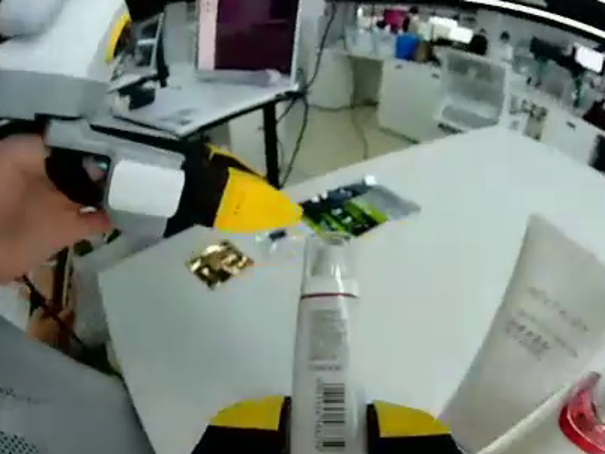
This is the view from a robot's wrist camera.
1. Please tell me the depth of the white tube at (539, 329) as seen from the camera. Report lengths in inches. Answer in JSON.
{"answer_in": 3.9}
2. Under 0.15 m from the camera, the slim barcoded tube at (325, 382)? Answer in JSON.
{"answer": true}
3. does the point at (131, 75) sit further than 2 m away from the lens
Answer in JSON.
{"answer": false}
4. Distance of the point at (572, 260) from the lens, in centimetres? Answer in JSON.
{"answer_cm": 8.5}
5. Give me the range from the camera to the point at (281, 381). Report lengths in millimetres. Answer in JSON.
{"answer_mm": 244}
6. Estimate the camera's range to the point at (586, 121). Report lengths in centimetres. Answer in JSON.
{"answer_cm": 150.6}
